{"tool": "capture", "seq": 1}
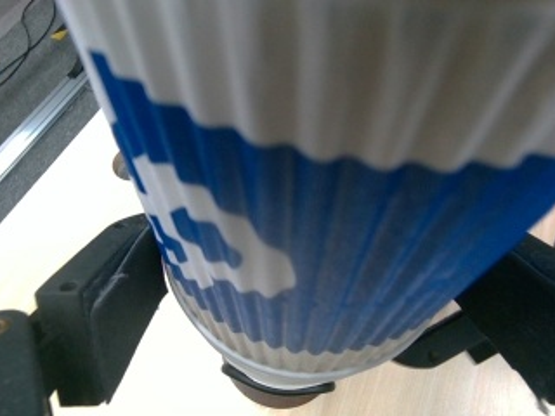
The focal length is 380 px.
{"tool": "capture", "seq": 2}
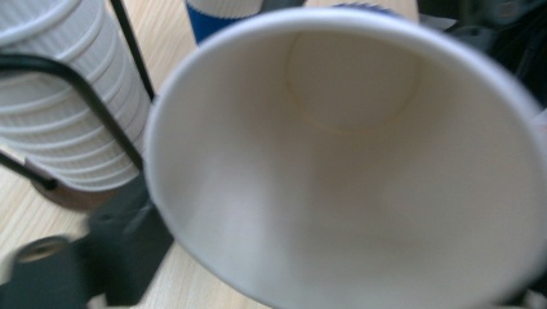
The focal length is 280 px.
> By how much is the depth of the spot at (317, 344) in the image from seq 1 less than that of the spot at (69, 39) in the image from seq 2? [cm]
2.8 cm
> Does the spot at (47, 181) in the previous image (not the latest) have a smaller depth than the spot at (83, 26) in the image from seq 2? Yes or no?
no
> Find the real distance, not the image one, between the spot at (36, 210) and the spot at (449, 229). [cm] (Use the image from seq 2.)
24.0 cm
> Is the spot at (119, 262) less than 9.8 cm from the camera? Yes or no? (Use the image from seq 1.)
yes
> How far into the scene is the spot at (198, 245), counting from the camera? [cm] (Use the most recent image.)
7.6 cm
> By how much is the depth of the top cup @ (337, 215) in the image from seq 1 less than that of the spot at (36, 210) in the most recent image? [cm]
14.1 cm
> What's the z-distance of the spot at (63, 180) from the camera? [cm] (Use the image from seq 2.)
18.2 cm
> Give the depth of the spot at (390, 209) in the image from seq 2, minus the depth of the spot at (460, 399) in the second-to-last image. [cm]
-23.9 cm
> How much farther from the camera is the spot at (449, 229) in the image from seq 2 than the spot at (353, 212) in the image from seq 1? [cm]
2.2 cm
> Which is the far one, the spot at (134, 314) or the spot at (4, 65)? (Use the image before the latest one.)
the spot at (4, 65)
